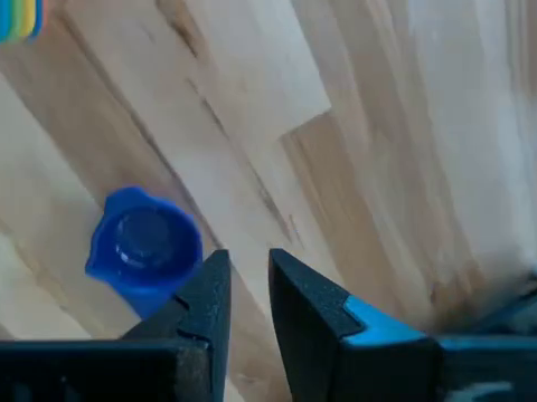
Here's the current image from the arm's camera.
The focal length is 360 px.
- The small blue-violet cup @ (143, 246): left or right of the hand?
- left
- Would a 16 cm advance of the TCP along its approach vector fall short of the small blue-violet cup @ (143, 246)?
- no
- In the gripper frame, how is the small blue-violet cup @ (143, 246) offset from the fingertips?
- left: 5.0 cm, down: 3.2 cm and forward: 7.4 cm
